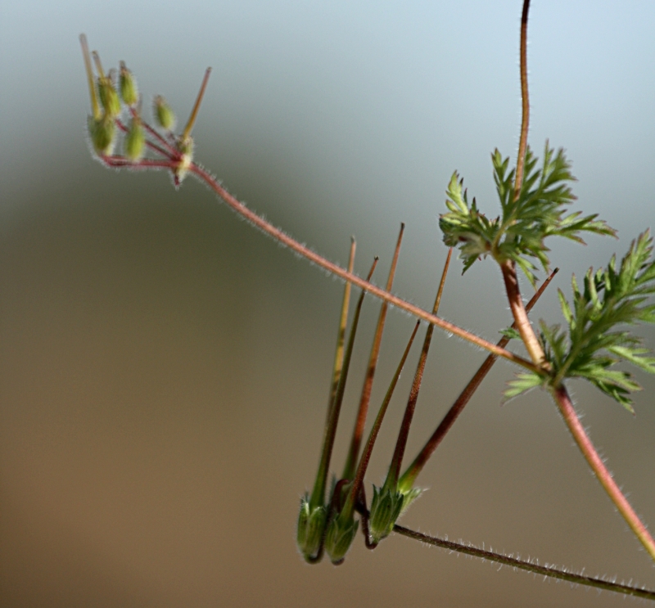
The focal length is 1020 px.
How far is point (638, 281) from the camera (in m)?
0.107
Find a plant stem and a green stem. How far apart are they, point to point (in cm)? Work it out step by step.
Plant stem: at (336, 268), depth ≈ 9.6 cm
Green stem: at (371, 373), depth ≈ 11.5 cm
Difference across the image ≈ 1.2 cm
Depth difference = 11.5 - 9.6 = 1.9 cm
Total distance = √(difference across the image² + depth difference²) = √(1.2² + 1.9²) = 2.2 cm
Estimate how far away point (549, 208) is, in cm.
10.7
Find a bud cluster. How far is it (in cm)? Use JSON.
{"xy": [136, 128], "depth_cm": 9.6}
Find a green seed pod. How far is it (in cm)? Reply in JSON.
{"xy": [310, 529], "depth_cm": 11.3}
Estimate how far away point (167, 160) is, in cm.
9.7
